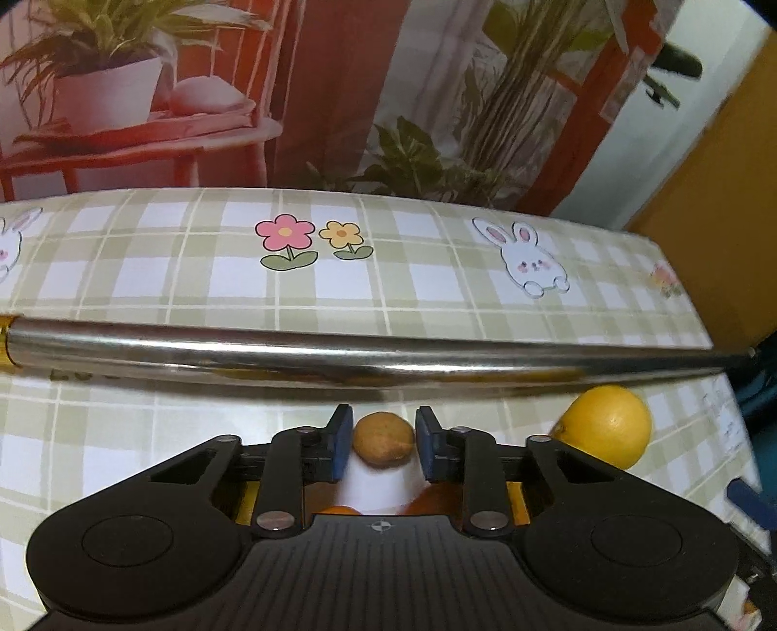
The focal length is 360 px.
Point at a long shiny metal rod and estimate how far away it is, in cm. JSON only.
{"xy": [369, 354], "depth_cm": 17.3}
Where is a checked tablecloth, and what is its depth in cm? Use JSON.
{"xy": [194, 261], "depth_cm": 20.4}
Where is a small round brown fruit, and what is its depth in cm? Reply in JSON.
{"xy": [384, 438], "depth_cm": 15.7}
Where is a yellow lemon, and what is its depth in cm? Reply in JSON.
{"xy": [606, 432], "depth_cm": 16.4}
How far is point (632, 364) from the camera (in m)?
0.224
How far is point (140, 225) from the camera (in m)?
0.209
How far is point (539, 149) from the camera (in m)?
0.467
